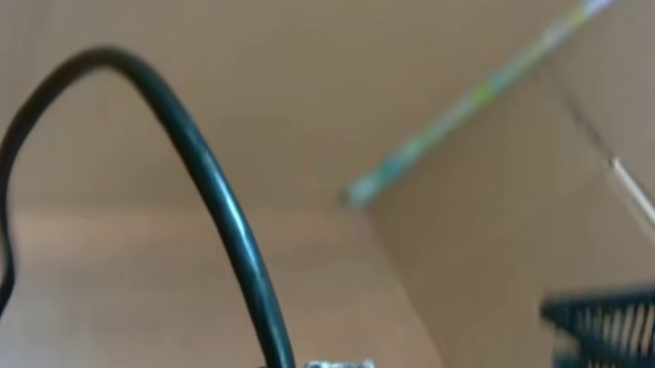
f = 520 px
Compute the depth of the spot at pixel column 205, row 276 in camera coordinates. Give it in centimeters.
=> Around 73.7 cm.
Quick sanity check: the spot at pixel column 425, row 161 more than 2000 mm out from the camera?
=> No
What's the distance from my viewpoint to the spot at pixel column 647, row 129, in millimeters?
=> The spot at pixel column 647, row 129 sits about 798 mm away.
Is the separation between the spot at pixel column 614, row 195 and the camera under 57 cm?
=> No
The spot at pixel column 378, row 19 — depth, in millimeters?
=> Roughly 646 mm.
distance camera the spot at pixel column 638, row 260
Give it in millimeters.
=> 798 mm, roughly.
